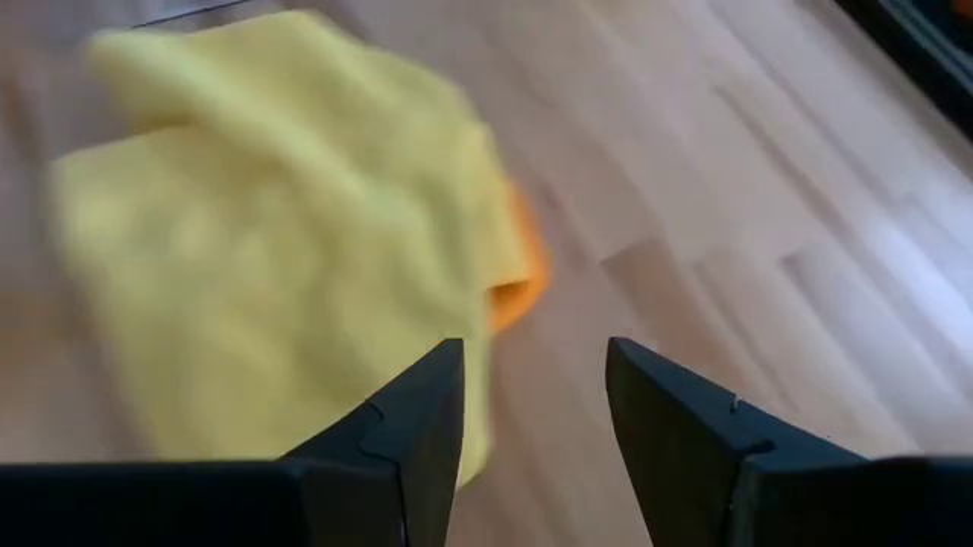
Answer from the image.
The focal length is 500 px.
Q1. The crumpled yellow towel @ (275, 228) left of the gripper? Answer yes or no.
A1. yes

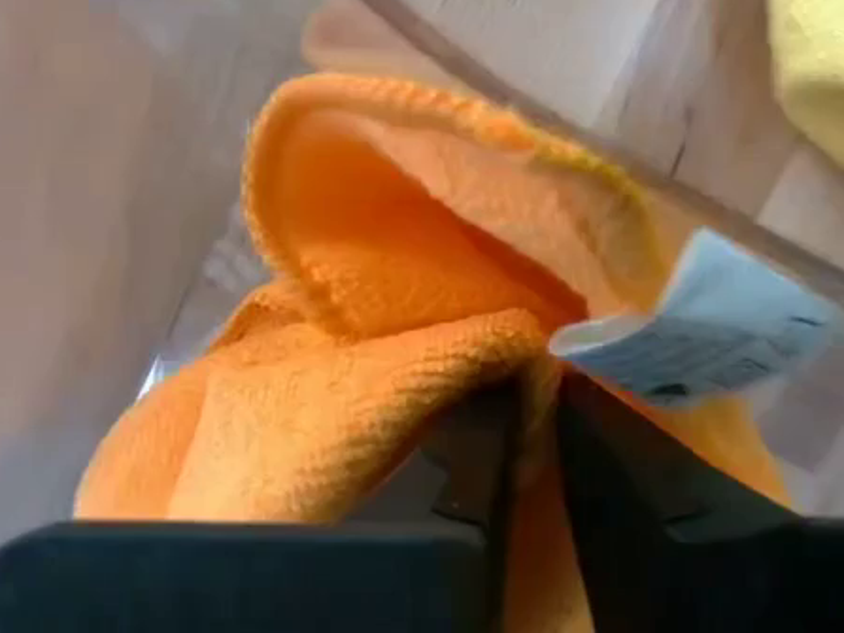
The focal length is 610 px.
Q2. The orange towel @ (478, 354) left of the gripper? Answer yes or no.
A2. yes

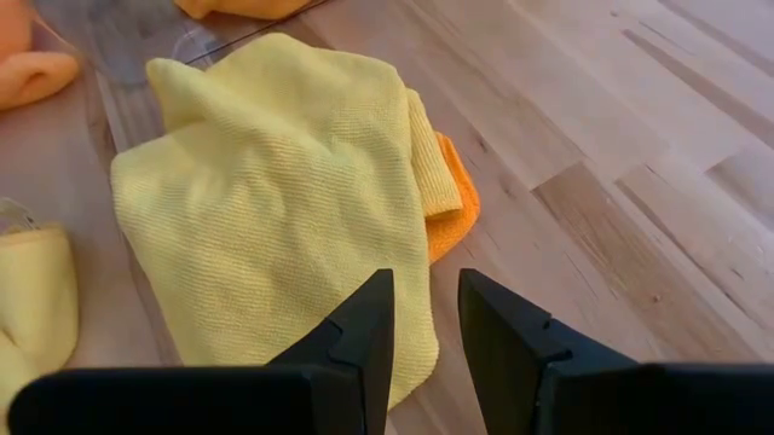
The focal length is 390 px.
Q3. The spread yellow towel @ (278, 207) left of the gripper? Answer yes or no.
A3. yes

